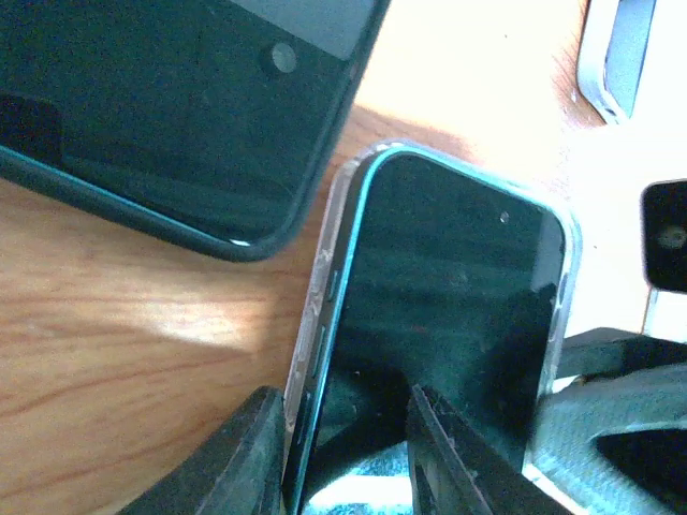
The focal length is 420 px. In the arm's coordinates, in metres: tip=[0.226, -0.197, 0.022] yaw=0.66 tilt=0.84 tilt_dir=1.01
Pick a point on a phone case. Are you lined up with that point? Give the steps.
Phone case: pixel (318, 289)
Spot straight below the gripper: (345, 412)
Offset right in the image: about -0.001 m
Offset up in the image: about 0.028 m
Image right, in the arm's axes = (cos(yaw), sin(yaw)) = (cos(0.66), sin(0.66)) = (0.790, 0.613)
Image up, in the arm's axes = (-sin(yaw), cos(yaw)) = (-0.613, 0.790)
Move = offset right * image right + offset up * image up = -0.001 * (0.790, 0.613) + 0.028 * (-0.613, 0.790) = (-0.018, 0.022) m
New position = tip + move = (0.226, -0.197) + (-0.018, 0.022) = (0.208, -0.175) m
Distance to move = sqrt((-0.018)^2 + 0.022^2) = 0.028 m
Lined up (within 0.02 m)? 0.028 >= 0.02, so no
